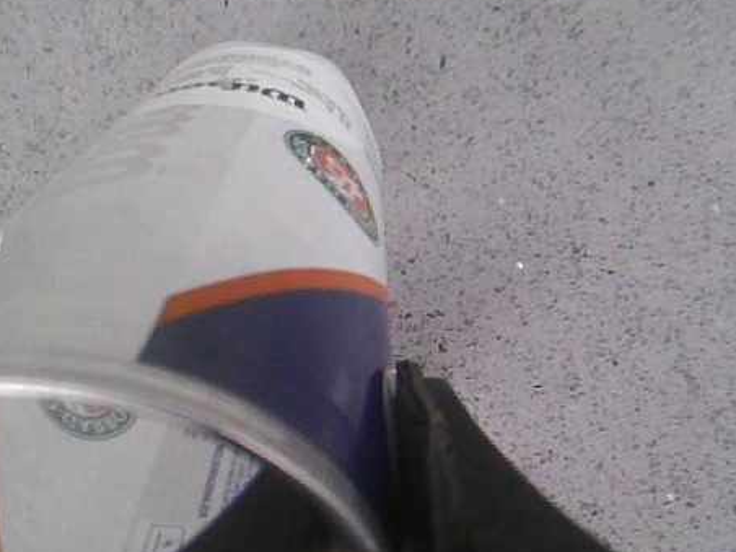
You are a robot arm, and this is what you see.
Query: What distance separates the point at x=87, y=468 from the camera? (in meters) A rough figure will do.
Result: Approximately 0.15m.
Query: Which one's nearer, the point at x=240, y=127 or the point at x=455, y=450?
Result: The point at x=455, y=450.
Query: At what distance from the camera does the point at x=90, y=51 appear? (in meters) A rough figure will do.
Result: Approximately 0.31m.
